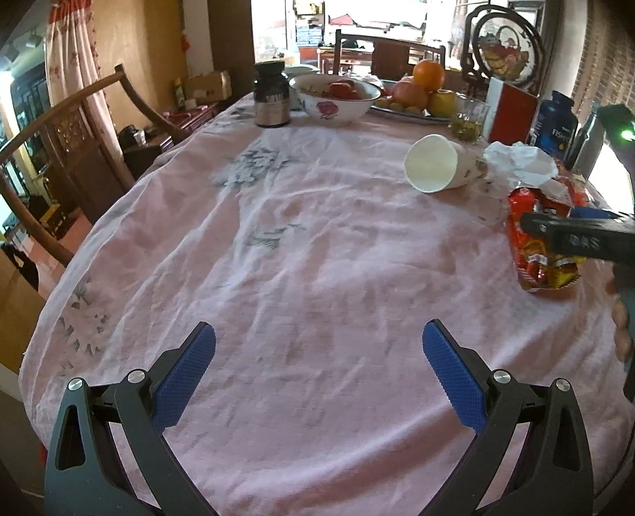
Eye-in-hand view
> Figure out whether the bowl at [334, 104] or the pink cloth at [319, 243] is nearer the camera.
the pink cloth
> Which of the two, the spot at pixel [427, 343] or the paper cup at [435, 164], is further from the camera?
the paper cup at [435, 164]
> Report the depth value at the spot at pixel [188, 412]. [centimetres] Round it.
~11 cm
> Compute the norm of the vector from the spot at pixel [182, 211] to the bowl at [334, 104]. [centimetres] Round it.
~26 cm
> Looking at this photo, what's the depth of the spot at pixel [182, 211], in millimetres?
~227 mm
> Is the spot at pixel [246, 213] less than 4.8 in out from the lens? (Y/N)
N
